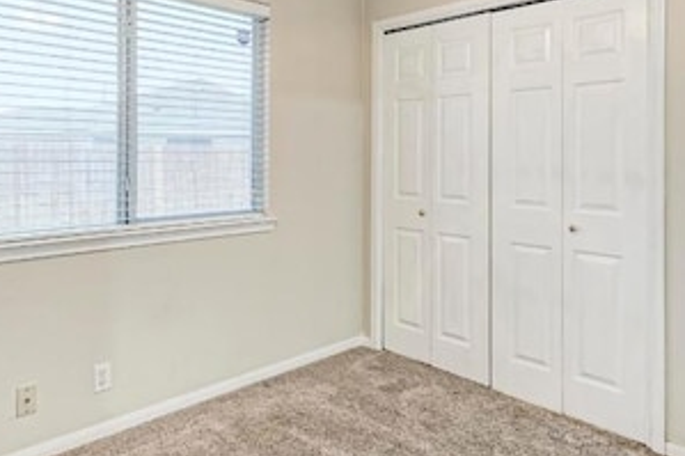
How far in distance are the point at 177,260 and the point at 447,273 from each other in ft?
4.89

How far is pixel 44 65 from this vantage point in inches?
91.9

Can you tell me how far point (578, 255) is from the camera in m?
2.84

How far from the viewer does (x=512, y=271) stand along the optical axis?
10.2 feet

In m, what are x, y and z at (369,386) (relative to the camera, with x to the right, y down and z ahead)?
(0.14, 0.80, 3.25)

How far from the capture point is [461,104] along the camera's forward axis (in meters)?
3.21

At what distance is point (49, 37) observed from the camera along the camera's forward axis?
2.33m

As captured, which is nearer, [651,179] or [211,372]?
[651,179]

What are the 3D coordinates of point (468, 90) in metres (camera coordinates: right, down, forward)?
(0.68, -0.76, 3.16)

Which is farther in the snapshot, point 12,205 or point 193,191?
point 193,191

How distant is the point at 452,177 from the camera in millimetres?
3315

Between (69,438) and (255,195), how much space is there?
1.40 m

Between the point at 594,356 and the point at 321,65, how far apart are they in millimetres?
2073

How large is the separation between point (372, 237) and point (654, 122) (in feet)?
5.84

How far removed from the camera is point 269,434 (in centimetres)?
272

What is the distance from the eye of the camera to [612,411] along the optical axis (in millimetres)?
2783

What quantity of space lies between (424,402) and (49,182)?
2026mm

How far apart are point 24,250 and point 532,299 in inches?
91.5

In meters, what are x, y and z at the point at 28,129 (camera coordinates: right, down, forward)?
(-1.26, -0.41, 2.32)

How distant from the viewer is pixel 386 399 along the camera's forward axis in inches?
121
